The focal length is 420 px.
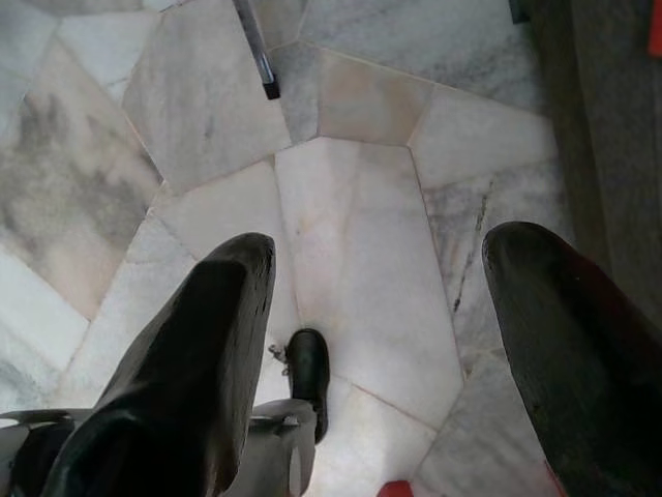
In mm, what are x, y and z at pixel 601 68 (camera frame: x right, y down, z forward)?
(263, -172, 405)

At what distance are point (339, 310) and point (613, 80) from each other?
49.6 cm

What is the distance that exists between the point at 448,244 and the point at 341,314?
0.217m

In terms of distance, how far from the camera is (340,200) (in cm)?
72.5

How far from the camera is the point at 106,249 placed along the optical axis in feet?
2.498

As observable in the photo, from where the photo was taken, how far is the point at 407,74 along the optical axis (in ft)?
2.352

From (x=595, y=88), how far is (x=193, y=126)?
0.609m

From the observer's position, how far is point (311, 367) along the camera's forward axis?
695 millimetres

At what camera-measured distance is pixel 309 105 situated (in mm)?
729

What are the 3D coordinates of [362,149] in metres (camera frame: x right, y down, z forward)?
(0.054, -0.166, 0.722)

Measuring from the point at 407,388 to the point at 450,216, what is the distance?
0.302 metres

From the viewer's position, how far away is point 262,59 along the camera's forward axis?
66.6cm

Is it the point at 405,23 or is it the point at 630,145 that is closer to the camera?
the point at 630,145

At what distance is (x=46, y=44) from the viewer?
30.59 inches

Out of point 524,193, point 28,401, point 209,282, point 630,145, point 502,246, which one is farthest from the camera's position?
point 28,401

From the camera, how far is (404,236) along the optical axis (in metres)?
0.717

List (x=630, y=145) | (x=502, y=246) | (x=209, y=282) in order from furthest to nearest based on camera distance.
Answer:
(x=630, y=145) → (x=502, y=246) → (x=209, y=282)

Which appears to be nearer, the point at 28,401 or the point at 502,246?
the point at 502,246

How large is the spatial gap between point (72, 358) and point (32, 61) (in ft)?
1.830

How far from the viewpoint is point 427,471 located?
717 mm

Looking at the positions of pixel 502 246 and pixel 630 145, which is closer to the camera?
pixel 502 246

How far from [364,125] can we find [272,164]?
173mm

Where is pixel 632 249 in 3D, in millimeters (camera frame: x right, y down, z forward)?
(299, 3, 414)
